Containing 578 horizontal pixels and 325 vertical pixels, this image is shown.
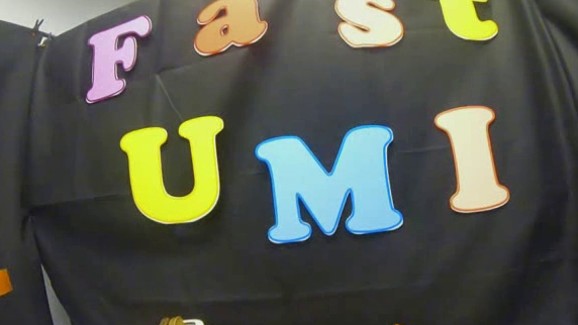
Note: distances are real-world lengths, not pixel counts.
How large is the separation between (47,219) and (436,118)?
1293mm

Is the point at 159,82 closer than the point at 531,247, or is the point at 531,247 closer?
the point at 531,247

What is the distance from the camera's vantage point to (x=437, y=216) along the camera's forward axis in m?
0.737

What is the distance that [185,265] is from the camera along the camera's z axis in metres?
0.836

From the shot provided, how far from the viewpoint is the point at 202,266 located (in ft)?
2.716

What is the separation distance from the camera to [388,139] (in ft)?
2.561

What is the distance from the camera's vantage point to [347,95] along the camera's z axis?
810 millimetres

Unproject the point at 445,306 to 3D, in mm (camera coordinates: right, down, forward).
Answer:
(409, 415, 700)

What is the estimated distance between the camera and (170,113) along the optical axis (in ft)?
2.893

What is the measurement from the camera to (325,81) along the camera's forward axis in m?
0.823

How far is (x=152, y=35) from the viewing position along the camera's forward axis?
0.935 m

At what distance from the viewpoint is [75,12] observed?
154.8 cm

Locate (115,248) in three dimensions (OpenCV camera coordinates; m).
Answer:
(-0.543, 0.288, 0.876)

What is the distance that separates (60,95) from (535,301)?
173.5 cm

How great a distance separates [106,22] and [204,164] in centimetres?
79.2

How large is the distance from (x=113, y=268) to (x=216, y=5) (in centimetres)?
98.9

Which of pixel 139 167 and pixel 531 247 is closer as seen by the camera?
pixel 531 247

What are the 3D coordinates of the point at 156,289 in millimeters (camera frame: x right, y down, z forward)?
(-402, 417, 845)

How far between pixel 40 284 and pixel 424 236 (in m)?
1.266

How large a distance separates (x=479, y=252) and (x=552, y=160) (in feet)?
1.198
